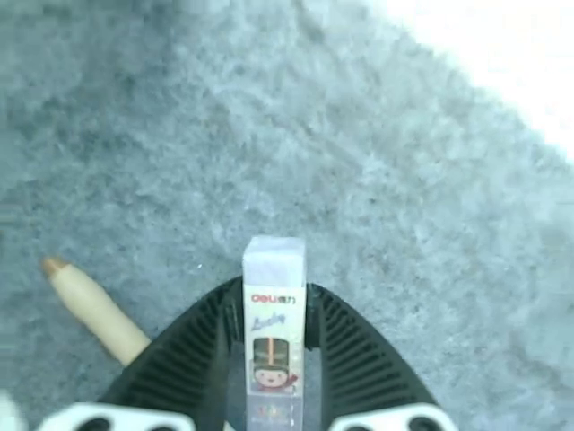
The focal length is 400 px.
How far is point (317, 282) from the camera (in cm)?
13.4
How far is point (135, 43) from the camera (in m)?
0.117
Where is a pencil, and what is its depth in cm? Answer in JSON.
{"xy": [94, 309], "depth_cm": 12.5}
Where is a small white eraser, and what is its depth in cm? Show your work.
Location: (273, 315)
Endpoints: (244, 333), (304, 333)
Apparent size = 304 - 244 = 60 px
Real size ≈ 1.7 cm
Distance = focal length × real size / apparent size = 400 × 1.7 / 60 = 11.3 cm
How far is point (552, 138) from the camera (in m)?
0.129
